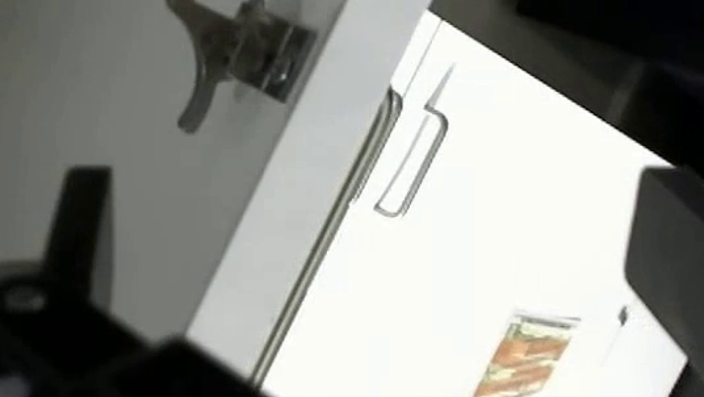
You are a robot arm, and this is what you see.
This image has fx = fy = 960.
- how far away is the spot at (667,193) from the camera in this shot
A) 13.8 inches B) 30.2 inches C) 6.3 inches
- C
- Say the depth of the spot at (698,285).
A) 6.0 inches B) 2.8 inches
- A
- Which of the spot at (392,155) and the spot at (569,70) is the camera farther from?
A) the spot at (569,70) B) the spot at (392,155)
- A
